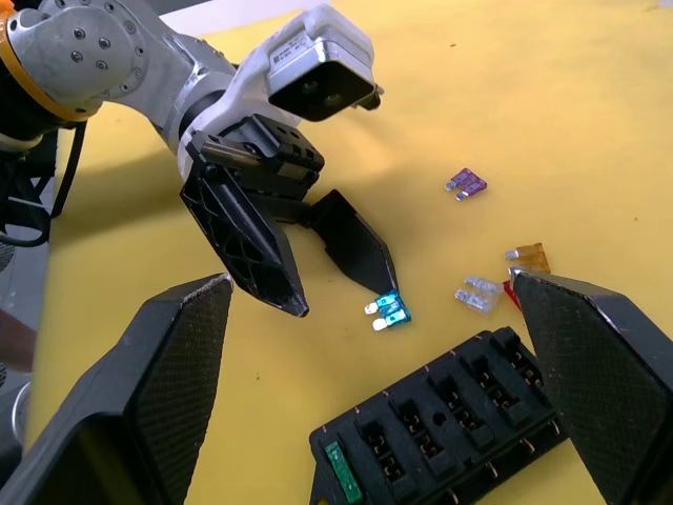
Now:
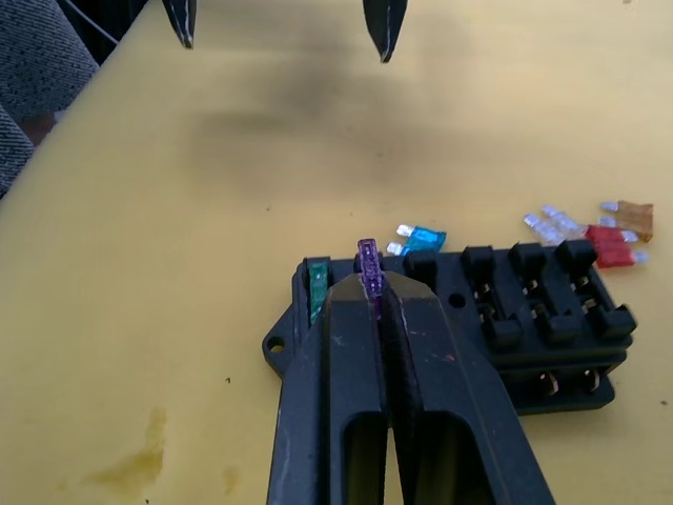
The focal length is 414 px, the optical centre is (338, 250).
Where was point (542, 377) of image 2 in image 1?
[520, 441]
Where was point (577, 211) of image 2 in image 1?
[491, 272]
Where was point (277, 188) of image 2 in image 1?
[253, 356]
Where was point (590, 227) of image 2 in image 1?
[505, 284]
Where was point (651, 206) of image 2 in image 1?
[540, 244]
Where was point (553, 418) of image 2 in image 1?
[540, 463]
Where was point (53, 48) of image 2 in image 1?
out of view
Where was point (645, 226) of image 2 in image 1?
[542, 264]
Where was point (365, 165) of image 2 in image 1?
[314, 300]
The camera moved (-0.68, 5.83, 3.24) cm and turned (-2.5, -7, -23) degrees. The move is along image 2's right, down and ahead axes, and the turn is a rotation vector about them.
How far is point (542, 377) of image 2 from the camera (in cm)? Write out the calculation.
Same point in image 1: (520, 441)
Lens distortion: small
Corrected for the turn = (520, 441) rotated by (2.5, 7, 23) degrees = (487, 496)
Disparity in y = 496 - 377 = 119 px
Pixels from centre = 496 - 250 = 246 px
Depth = (focal length * move down - pixels from centre * move ahead) / disparity = (414 * 5.83 - 246 * 3.24) / 119 = (2413.62 - 797.04) / 119 = 1616.58 / 119 = 13.6 cm
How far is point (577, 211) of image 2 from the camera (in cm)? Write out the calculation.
Same point in image 1: (491, 272)
Lens distortion: small
Corrected for the turn = (491, 272) rotated by (2.5, 7, 23) degrees = (531, 326)
Disparity in y = 326 - 211 = 115 px
Pixels from centre = 326 - 250 = 76 px
Depth = (focal length * move down - pixels from centre * move ahead) / disparity = (414 * 5.83 - 76 * 3.24) / 115 = (2413.62 - 246.24) / 115 = 2167.38 / 115 = 18.8 cm
